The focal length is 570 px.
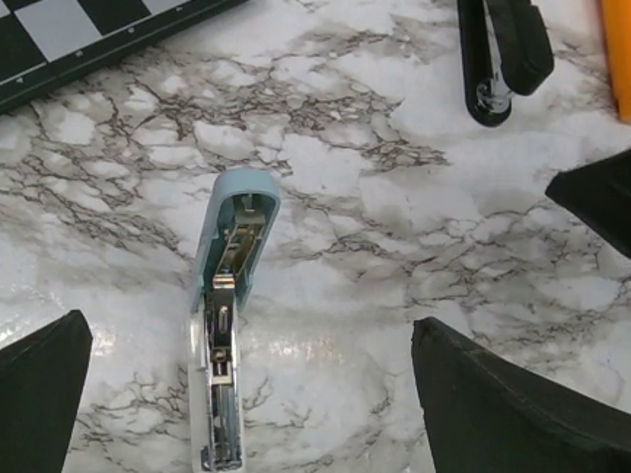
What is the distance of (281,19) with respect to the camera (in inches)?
16.03

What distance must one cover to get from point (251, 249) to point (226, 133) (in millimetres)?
127

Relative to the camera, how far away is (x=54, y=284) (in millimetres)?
305

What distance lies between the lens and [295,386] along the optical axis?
0.337 m

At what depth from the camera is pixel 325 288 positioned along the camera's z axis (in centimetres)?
36.2

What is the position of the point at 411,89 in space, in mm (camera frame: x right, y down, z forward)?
(70, -108, 430)

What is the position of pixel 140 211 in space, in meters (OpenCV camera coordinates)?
(-0.104, -0.015, 0.333)

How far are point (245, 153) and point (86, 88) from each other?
10.5cm

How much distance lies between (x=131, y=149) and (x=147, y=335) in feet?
0.373

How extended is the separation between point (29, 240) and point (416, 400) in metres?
0.251

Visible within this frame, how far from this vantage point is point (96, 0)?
13.30 inches

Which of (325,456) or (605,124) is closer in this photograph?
(325,456)

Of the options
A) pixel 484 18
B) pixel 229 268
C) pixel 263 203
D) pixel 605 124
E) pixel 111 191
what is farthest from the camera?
pixel 605 124

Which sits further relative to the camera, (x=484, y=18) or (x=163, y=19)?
(x=484, y=18)

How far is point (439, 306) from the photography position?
0.387m

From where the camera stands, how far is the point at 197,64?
1.226ft

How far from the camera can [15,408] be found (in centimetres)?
10.1

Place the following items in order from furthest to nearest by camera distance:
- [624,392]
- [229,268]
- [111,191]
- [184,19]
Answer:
1. [624,392]
2. [184,19]
3. [111,191]
4. [229,268]

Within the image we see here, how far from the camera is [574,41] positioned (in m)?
0.507

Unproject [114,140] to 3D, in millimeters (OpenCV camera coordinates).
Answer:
(-122, -58, 340)

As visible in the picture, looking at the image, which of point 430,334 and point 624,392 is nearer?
point 430,334

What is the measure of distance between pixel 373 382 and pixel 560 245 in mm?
188

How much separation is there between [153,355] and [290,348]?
8.2cm
